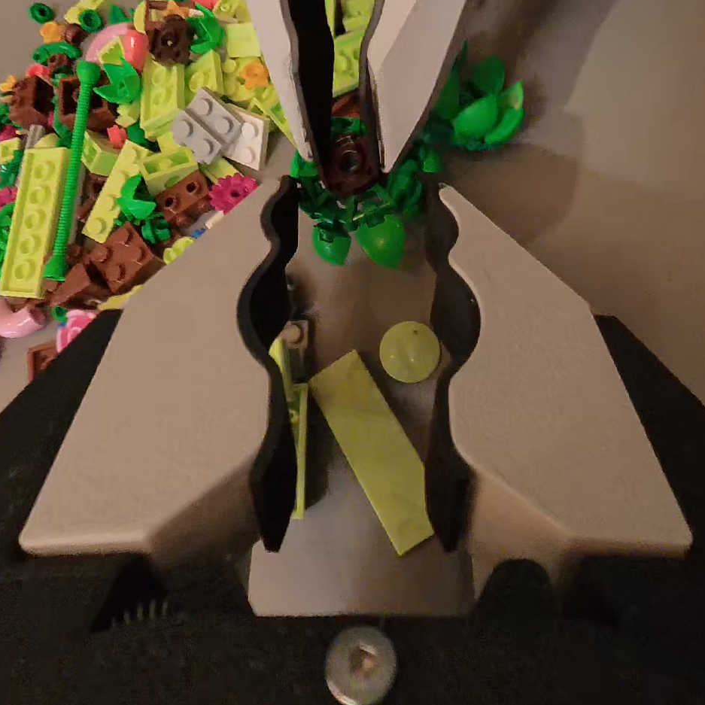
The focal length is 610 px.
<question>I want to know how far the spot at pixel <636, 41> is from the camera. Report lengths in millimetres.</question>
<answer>Roughly 156 millimetres.</answer>
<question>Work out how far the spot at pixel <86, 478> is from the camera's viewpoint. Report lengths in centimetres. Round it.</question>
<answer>Roughly 7 centimetres from the viewpoint.</answer>
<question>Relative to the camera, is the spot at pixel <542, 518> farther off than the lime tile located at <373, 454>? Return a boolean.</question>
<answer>False</answer>
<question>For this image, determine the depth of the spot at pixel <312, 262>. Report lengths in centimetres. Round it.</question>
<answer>It's about 17 centimetres away.</answer>
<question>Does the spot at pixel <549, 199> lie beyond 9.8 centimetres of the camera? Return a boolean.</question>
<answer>True</answer>
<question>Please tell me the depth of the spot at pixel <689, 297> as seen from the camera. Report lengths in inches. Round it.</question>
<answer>Depth: 6 inches.</answer>
